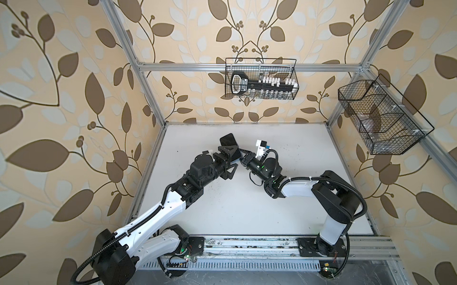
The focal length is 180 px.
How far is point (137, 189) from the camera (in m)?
0.976
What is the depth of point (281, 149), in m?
1.098
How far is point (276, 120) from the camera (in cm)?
124.2
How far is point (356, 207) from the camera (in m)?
0.486
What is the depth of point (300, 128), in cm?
120.8
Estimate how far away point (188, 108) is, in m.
1.164
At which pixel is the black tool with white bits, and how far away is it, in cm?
(266, 86), 83.9 cm
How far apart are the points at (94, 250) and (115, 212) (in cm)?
43.9
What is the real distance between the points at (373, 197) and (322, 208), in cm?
57.9
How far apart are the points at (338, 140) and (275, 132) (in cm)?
42.7
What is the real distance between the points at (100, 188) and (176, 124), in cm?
62.7
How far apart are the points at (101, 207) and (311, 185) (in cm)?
81.1
